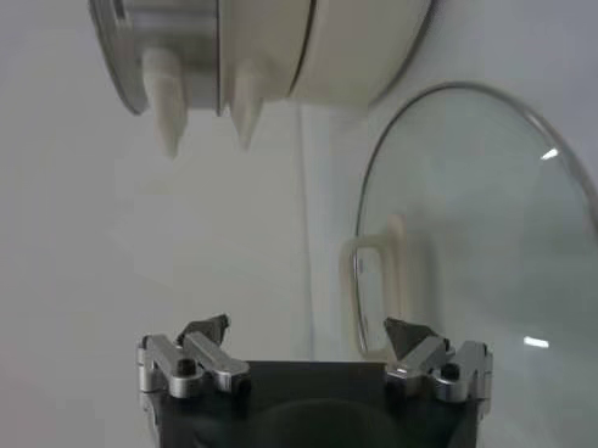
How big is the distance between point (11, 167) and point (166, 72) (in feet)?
1.50

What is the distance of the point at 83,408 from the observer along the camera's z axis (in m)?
0.58

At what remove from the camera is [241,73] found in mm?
280

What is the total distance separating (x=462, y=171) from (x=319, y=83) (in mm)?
133

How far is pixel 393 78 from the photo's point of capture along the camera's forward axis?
0.34 m

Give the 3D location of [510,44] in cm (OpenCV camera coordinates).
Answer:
(11.5, -9.7, 21.8)

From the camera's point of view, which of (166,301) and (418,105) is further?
(166,301)

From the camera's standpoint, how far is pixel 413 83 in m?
0.31

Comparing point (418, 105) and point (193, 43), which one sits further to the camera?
point (418, 105)

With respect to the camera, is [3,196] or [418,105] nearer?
[418,105]

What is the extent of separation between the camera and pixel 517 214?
22.2 cm

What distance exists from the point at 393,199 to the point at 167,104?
201 mm

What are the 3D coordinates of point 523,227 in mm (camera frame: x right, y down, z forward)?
(121, 2, 218)

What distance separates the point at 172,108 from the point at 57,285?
437 mm

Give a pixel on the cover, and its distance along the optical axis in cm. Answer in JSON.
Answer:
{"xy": [509, 233], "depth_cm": 22.8}

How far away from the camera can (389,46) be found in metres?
0.29

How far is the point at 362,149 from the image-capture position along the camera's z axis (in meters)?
0.42

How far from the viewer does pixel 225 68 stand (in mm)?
278
